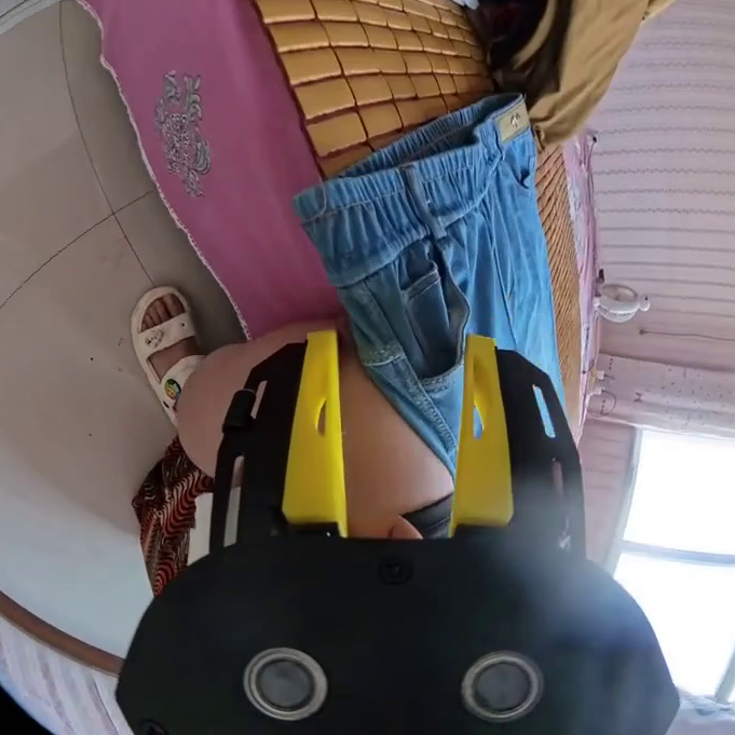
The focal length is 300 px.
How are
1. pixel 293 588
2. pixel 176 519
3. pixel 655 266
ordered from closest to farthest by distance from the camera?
pixel 293 588 → pixel 176 519 → pixel 655 266

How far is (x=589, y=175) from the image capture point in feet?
3.806

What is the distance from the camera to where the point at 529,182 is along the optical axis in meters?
0.292

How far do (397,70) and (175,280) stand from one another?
0.543 m

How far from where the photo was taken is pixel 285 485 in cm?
7.1

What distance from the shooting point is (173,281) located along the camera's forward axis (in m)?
0.521

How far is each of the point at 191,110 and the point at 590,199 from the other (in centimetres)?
184.7

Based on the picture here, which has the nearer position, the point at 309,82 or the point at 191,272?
the point at 309,82

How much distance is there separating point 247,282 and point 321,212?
8.50 inches

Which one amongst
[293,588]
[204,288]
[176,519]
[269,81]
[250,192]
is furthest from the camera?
[204,288]

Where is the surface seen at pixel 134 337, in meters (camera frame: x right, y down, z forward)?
(-0.439, -0.043, 0.478)

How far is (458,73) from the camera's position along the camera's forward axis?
0.217 meters

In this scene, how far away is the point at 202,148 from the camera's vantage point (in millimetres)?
199

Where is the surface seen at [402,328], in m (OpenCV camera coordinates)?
(0.019, -0.021, 0.165)

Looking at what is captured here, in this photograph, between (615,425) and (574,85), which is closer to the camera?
(574,85)

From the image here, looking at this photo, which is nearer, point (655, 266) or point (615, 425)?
point (655, 266)

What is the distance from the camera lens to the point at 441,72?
20.1 centimetres

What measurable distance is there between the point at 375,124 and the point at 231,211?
15.0 centimetres

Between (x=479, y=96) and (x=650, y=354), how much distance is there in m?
2.882

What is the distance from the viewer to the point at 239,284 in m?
0.349

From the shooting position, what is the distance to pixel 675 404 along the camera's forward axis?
5.204 feet

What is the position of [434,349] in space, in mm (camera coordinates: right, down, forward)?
(40, -11, 179)
